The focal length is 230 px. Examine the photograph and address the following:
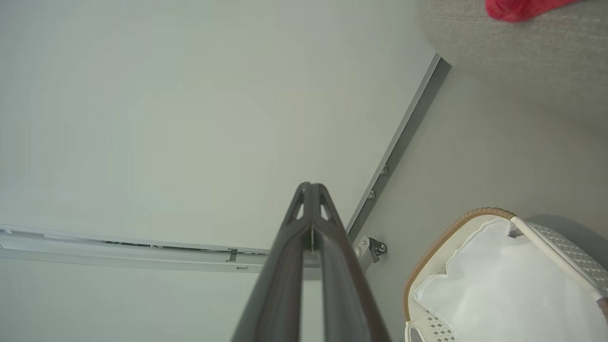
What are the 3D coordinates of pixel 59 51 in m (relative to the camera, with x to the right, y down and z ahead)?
(-0.527, -0.256, 0.470)

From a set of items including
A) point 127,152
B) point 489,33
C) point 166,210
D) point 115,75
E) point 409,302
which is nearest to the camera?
point 489,33

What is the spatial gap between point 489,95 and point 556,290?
0.402 m

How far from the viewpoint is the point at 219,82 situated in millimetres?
568

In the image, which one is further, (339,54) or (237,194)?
(237,194)

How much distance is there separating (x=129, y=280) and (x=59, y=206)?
0.315 meters

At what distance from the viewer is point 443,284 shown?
17.38 inches

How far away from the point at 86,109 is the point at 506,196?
95.3 cm

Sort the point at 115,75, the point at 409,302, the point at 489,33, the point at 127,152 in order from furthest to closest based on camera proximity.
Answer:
the point at 127,152 → the point at 115,75 → the point at 409,302 → the point at 489,33

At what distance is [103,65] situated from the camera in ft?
1.646

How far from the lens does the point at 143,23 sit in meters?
0.476

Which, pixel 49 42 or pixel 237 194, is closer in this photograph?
pixel 49 42

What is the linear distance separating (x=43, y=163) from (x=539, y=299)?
1.104 m

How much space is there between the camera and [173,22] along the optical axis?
1.597 feet

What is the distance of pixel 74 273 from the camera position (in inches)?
24.59

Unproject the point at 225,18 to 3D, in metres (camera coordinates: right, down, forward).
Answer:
(-0.170, -0.332, 0.500)

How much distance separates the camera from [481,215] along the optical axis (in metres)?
0.353

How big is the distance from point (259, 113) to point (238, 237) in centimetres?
48.4

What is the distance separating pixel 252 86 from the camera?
0.587m

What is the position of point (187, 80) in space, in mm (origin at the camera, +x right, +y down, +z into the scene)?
(-277, -214, 553)

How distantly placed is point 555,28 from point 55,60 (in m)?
0.799

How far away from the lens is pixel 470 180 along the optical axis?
532 millimetres
